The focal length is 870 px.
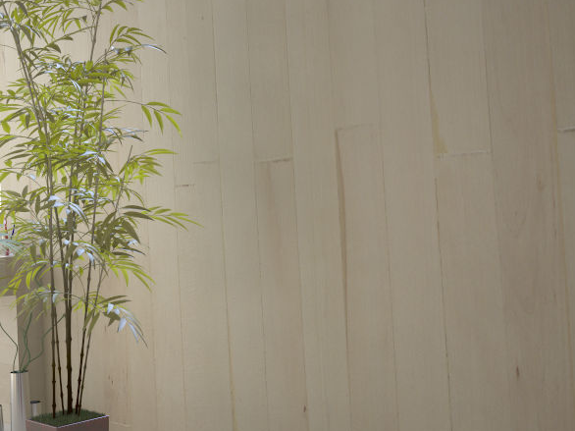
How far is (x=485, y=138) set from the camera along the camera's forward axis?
2398mm

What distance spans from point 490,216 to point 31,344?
7.92ft

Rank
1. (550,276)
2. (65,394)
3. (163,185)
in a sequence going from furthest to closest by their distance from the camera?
(65,394) > (163,185) > (550,276)

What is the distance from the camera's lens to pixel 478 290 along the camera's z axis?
2434 millimetres

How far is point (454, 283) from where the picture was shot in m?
2.48

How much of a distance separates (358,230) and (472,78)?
23.4 inches

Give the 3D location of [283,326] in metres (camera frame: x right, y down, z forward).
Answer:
(-0.02, 0.37, 2.95)

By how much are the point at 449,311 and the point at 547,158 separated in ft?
1.70

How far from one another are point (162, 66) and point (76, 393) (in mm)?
1526

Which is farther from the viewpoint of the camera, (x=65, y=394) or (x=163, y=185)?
(x=65, y=394)

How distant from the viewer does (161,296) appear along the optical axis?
11.2ft

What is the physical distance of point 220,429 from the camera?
3.19m

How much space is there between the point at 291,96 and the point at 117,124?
3.26 ft

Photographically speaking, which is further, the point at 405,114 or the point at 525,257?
the point at 405,114

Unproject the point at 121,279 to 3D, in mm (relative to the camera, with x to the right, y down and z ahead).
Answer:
(-690, 264, 3585)

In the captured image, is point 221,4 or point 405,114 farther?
point 221,4

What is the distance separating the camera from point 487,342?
7.95ft

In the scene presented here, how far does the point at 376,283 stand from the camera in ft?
8.77

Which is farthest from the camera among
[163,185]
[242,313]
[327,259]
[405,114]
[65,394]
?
[65,394]

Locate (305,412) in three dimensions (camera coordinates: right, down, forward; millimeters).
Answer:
(58, 646, 2899)

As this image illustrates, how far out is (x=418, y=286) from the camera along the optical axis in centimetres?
257

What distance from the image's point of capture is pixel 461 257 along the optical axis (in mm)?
2466

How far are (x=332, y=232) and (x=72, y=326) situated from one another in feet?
5.23
